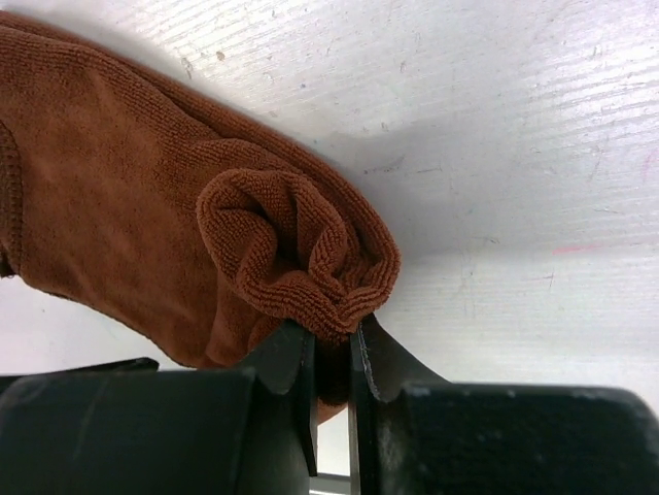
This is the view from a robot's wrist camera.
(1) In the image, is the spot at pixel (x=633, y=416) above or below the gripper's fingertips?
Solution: Below.
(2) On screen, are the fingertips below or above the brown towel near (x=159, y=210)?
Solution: Below.
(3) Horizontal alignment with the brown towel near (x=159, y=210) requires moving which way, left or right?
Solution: Left.
